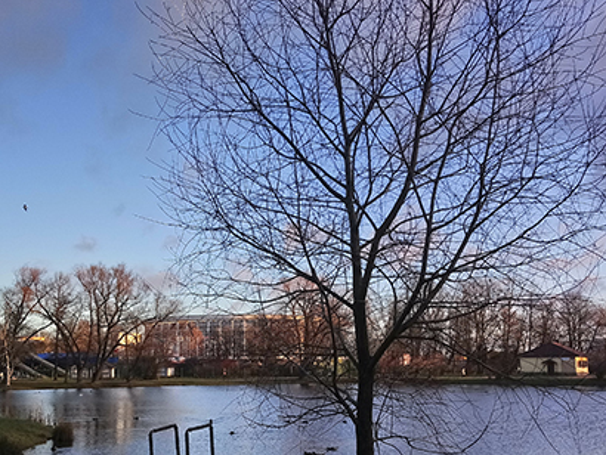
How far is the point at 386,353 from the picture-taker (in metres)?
7.37

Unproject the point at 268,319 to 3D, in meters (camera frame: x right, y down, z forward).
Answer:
(-0.34, 0.91, 7.33)

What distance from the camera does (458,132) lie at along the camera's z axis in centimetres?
662

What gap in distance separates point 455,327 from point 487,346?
327 millimetres

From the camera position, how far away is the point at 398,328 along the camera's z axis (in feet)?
21.6

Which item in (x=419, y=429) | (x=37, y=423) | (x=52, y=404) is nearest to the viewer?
(x=419, y=429)

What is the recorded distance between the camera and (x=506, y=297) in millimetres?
6548

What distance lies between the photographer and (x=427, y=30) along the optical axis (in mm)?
6674

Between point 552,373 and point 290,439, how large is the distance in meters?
26.0

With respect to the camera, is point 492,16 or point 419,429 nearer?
point 492,16

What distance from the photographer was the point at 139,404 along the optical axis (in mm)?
53365

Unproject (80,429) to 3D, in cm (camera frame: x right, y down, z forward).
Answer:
(-1044, 947, 3477)

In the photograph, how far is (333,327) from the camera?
711cm

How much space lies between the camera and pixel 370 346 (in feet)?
24.2

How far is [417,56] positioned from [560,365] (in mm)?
3169

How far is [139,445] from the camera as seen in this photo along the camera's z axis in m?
28.3

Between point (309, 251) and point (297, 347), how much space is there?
37.9 inches

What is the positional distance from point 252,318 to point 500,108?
3.02 metres

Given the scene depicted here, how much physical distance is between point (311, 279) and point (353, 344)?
1095 mm

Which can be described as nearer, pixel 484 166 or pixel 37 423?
pixel 484 166

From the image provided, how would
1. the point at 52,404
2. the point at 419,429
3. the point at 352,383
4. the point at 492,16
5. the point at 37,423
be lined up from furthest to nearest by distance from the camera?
the point at 52,404 > the point at 37,423 > the point at 419,429 > the point at 352,383 > the point at 492,16

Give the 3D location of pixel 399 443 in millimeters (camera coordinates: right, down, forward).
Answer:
(3386, 7567, 25923)

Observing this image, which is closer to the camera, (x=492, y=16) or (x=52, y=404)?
(x=492, y=16)
